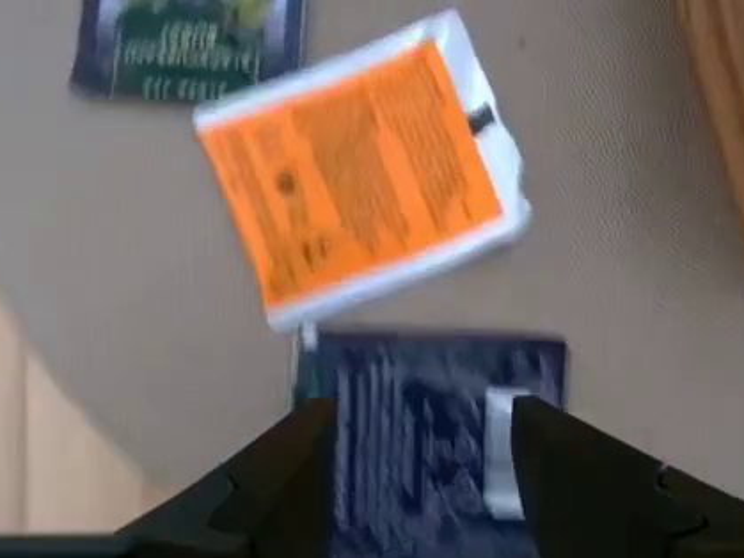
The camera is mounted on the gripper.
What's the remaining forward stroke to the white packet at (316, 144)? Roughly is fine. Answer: 7 cm.
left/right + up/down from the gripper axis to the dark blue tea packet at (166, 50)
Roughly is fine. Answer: Left 7 cm, up 7 cm.
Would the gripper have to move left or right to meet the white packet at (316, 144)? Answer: Left.
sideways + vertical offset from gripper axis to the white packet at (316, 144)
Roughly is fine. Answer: Left 3 cm, up 5 cm.
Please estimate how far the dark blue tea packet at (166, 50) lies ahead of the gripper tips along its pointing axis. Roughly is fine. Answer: 8 cm.
